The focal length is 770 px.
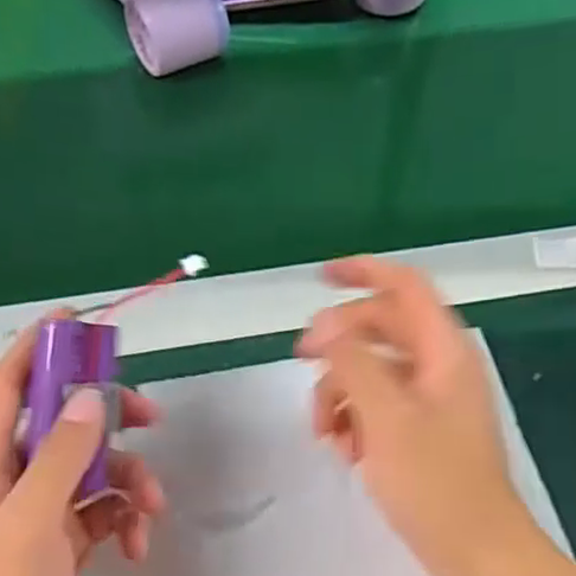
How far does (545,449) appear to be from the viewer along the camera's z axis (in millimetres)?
385

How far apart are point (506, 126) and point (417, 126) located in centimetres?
10.0

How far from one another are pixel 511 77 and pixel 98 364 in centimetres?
69.0

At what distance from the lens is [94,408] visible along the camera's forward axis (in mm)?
283

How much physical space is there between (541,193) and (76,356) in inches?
28.59

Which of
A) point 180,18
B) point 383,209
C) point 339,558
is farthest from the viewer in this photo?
point 383,209

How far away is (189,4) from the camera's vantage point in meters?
0.490

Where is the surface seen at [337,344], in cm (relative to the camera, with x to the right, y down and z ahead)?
(1.9, 2.2, 30.4)

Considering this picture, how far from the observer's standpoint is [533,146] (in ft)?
2.891

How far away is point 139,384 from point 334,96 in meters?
0.567

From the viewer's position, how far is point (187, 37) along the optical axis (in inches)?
19.60

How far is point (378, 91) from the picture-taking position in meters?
0.858

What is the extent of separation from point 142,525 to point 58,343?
0.080 m

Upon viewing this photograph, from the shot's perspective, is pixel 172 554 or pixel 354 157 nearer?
pixel 172 554

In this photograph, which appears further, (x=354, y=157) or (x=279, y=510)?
(x=354, y=157)

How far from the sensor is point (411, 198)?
2.996 ft

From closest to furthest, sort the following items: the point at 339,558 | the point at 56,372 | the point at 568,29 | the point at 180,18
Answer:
the point at 56,372, the point at 339,558, the point at 180,18, the point at 568,29

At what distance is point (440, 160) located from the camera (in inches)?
35.22

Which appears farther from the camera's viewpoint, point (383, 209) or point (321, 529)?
point (383, 209)

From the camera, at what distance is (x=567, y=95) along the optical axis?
0.851m

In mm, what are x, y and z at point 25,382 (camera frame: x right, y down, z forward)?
(-101, 36, 293)

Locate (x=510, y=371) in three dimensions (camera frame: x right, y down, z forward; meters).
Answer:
(0.114, 0.043, 0.399)

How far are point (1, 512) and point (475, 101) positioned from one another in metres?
0.745
